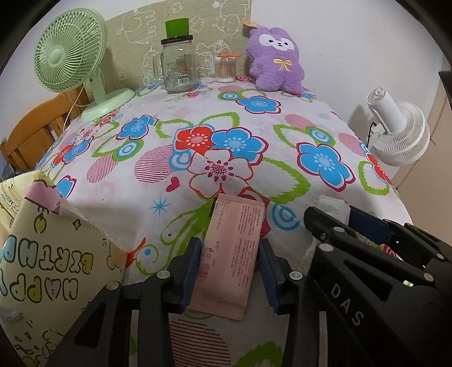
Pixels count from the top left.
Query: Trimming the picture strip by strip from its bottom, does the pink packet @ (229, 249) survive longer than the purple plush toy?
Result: no
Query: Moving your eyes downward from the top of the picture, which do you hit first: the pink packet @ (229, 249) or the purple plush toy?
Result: the purple plush toy
